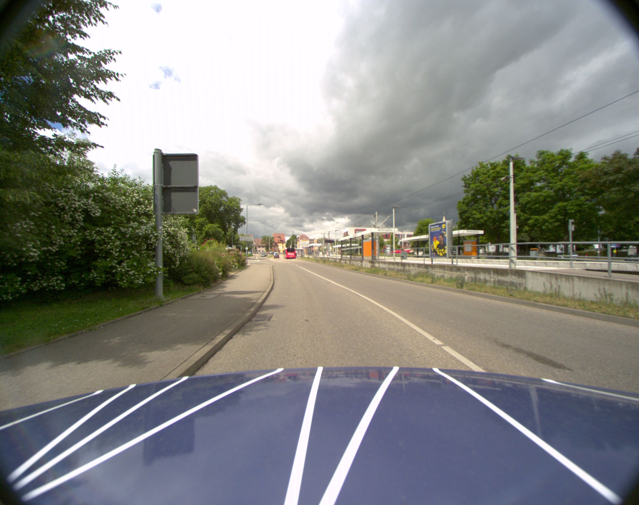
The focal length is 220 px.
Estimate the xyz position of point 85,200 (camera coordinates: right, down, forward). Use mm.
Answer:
(-6333, -1465, 6046)

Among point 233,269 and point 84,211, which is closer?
point 84,211

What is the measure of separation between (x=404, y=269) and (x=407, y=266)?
0.49 metres

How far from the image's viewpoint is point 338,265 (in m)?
24.6

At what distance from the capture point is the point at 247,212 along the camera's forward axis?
30393 mm

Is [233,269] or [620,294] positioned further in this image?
[233,269]

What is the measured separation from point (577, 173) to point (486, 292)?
20.0 meters

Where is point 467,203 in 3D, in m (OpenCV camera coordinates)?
(19.56, -6.83, 29.85)

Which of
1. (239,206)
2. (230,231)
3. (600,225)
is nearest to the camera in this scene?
(600,225)

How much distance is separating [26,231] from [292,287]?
850cm

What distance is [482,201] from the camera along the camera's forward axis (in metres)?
27.8

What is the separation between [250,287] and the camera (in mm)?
10957

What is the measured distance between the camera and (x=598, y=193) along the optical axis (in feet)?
58.9

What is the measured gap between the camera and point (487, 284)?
840cm

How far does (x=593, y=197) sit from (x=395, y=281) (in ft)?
77.0

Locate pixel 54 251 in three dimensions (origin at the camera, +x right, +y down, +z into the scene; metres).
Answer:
(-6.49, -0.08, 5.48)

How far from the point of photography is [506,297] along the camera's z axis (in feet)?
23.1

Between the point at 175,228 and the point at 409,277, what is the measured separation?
10.8 metres

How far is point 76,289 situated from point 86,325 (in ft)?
10.0

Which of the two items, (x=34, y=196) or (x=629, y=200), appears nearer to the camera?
(x=34, y=196)

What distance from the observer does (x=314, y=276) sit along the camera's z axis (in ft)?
52.9

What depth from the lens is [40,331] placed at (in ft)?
14.0

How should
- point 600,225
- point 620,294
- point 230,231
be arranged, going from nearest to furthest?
point 620,294
point 600,225
point 230,231
